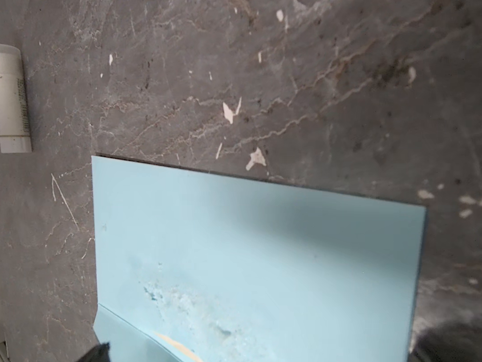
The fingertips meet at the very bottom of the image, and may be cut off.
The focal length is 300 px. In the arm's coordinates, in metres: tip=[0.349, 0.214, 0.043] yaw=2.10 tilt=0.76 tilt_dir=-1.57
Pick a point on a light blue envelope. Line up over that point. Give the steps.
Light blue envelope: pixel (257, 281)
Where the gripper would land: (308, 316)
Offset right in the picture ~ -0.025 m
Offset up in the picture ~ 0.007 m
Picture right, in the arm's axes = (cos(yaw), sin(yaw)) = (cos(2.10), sin(2.10)) = (-0.505, 0.863)
Picture up, in the arm's axes = (-sin(yaw), cos(yaw)) = (-0.863, -0.505)
Move = offset right * picture right + offset up * picture up = -0.025 * (-0.505, 0.863) + 0.007 * (-0.863, -0.505) = (0.007, -0.025) m
Target = tip + move = (0.349, 0.214) + (0.007, -0.025) = (0.356, 0.189) m
Length of the move = sqrt(0.007**2 + (-0.025)**2) = 0.026 m
Lined up to begin with (within 0.02 m)? 0.026 >= 0.02, so no
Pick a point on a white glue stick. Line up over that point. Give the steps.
White glue stick: pixel (5, 57)
Where the gripper would land: (308, 316)
Offset right in the picture ~ -0.326 m
Offset up in the picture ~ 0.146 m
Picture right, in the arm's axes = (cos(yaw), sin(yaw)) = (cos(2.10), sin(2.10)) = (-0.505, 0.863)
Picture up, in the arm's axes = (-sin(yaw), cos(yaw)) = (-0.863, -0.505)
Move = offset right * picture right + offset up * picture up = -0.326 * (-0.505, 0.863) + 0.146 * (-0.863, -0.505) = (0.039, -0.355) m
Target = tip + move = (0.349, 0.214) + (0.039, -0.355) = (0.388, -0.141) m
Length of the move = sqrt(0.039**2 + (-0.355)**2) = 0.357 m
Lined up to begin with (within 0.02 m)? 0.357 >= 0.02, so no
